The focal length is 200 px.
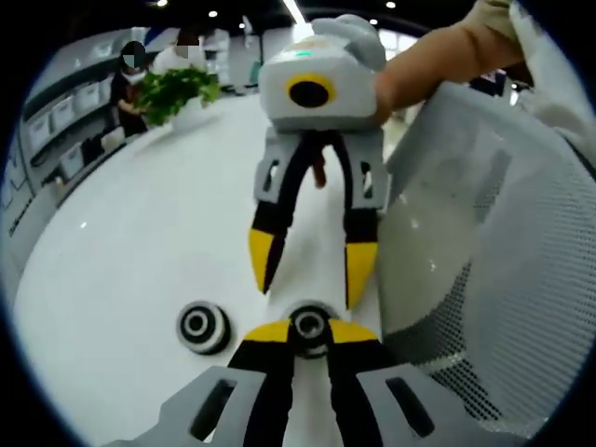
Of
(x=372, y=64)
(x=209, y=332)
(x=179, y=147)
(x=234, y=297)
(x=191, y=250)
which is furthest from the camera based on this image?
(x=179, y=147)

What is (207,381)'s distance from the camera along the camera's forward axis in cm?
4.6

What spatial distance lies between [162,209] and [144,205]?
0.058 metres

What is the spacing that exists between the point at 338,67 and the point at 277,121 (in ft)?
0.193

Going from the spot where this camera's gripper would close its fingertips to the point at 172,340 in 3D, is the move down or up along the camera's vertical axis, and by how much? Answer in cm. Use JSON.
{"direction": "down", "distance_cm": 3.7}

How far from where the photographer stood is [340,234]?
8.16 inches

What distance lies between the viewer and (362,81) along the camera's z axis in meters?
0.083

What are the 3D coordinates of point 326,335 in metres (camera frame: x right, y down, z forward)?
(0.014, 0.069, 0.113)

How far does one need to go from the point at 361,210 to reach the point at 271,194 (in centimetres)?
6.5

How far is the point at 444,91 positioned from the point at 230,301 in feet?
1.015

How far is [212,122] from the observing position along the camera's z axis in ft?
2.149

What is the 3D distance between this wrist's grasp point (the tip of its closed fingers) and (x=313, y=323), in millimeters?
13

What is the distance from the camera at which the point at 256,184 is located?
147mm

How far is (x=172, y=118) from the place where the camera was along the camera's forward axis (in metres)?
0.543

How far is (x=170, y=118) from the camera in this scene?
543 mm

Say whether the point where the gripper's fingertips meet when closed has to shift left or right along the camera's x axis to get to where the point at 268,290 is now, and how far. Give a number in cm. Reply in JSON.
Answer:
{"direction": "left", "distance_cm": 3.4}

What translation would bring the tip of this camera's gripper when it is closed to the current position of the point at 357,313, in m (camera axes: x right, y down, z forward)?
(0.039, 0.010, 0.030)

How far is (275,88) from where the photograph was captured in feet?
0.295

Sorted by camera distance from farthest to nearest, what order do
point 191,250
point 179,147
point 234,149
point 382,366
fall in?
1. point 179,147
2. point 234,149
3. point 191,250
4. point 382,366

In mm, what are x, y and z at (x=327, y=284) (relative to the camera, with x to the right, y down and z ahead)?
(20, 49, 165)

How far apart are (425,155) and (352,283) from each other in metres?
0.175

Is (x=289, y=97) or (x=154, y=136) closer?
(x=289, y=97)

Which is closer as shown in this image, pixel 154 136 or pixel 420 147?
pixel 420 147

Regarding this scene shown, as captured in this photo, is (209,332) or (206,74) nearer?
(209,332)

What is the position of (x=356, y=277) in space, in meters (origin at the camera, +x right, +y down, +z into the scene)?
(0.034, 0.033, 0.125)

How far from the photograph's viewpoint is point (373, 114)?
0.346 feet

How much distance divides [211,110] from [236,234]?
1.122 metres
